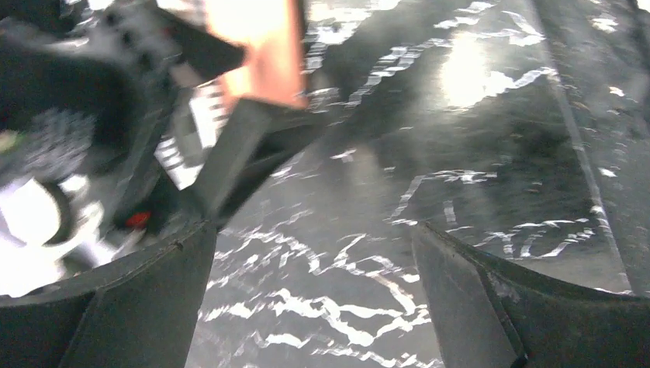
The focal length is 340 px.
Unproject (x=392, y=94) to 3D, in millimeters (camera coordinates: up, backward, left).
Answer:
(58, -218, -43)

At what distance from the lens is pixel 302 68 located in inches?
9.71

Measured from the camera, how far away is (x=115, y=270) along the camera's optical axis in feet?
0.283

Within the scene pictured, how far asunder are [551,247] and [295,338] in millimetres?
255

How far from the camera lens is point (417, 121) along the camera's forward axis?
213 millimetres

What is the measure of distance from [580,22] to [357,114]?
128mm

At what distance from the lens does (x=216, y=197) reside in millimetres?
146

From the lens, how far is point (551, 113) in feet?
0.568

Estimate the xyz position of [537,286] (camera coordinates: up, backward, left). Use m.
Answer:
(-0.023, -0.075, -0.048)

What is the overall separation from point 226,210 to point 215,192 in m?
0.024

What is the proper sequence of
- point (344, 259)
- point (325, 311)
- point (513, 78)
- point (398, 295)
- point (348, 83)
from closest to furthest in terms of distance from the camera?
point (513, 78) < point (348, 83) < point (398, 295) < point (344, 259) < point (325, 311)

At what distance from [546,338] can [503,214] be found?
0.150 meters

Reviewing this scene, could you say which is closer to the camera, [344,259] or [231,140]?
[231,140]

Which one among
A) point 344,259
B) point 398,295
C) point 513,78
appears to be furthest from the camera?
point 344,259

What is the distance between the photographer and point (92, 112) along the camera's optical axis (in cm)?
12.9

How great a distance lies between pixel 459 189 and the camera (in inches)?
8.28

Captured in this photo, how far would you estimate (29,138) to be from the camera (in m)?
0.115

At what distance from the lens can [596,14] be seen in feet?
0.533

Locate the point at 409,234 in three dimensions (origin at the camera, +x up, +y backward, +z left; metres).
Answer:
(-0.035, -0.238, -0.060)

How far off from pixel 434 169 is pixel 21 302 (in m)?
0.203

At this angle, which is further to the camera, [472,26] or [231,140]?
[472,26]

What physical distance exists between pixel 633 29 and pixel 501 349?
0.167 metres

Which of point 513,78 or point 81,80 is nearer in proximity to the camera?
point 81,80
